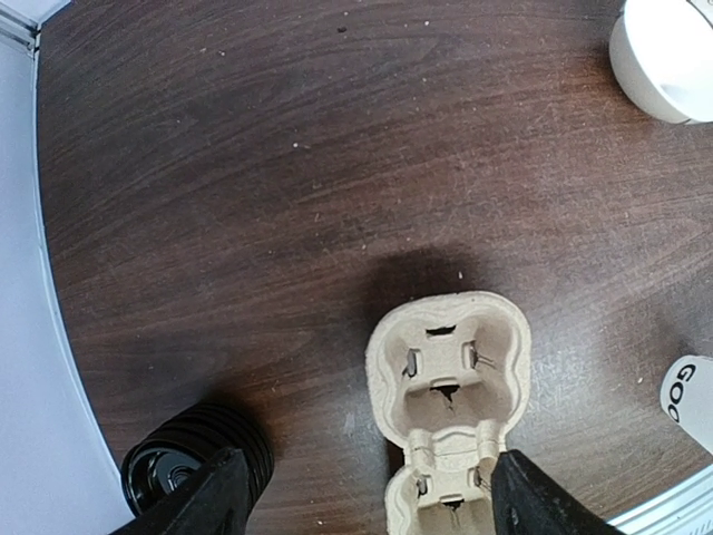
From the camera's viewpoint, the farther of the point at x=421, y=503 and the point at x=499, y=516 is the point at x=421, y=503.
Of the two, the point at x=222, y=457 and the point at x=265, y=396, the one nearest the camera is the point at x=222, y=457.
